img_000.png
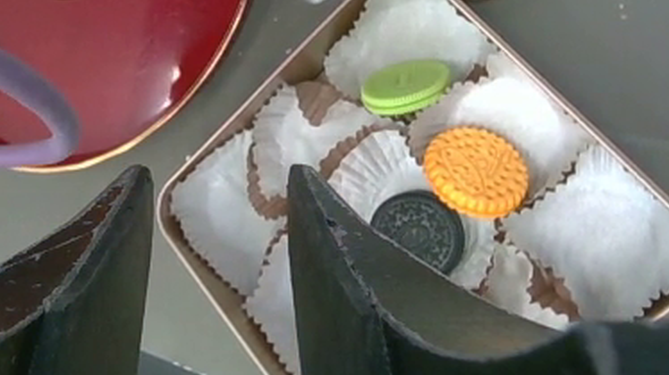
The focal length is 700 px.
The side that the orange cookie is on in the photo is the right.
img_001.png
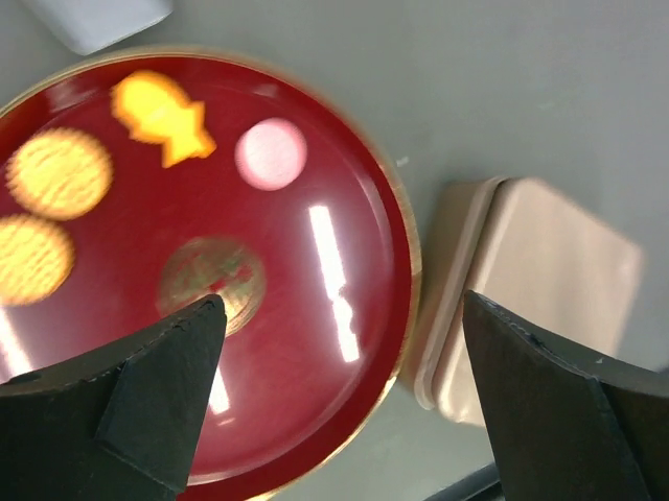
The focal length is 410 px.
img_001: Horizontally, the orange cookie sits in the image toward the left.
